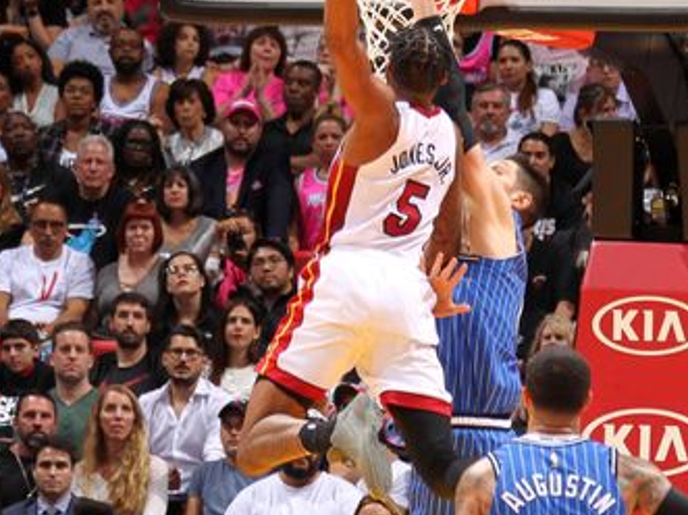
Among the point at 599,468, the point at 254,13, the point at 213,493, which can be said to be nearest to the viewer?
the point at 599,468

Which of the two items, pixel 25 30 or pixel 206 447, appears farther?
pixel 25 30

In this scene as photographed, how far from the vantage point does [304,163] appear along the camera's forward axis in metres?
14.9

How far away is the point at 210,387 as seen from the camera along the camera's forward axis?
44.0ft

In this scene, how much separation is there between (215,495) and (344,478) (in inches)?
24.5

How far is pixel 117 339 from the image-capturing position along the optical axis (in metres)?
13.8

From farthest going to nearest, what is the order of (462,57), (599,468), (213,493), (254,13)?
(462,57)
(213,493)
(254,13)
(599,468)

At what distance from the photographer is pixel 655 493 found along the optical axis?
786 centimetres

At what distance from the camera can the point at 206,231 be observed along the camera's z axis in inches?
569

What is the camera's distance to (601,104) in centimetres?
1508

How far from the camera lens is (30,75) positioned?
16129 millimetres

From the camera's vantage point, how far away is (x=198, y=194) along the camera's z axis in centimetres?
1458

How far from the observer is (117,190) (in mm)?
15039

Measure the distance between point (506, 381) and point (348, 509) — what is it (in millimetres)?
3250

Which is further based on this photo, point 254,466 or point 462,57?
point 462,57

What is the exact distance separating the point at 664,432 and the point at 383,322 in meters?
1.82

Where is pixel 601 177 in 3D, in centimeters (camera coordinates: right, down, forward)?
(98, -31, 1048)

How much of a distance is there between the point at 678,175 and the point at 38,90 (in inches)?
259

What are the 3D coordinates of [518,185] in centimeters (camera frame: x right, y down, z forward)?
(65, -27, 1021)

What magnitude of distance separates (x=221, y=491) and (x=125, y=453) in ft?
1.64

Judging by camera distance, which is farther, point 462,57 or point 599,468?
point 462,57

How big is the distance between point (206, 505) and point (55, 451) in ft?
2.68

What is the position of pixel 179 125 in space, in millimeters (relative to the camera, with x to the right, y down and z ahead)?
(-919, -739, 15359)
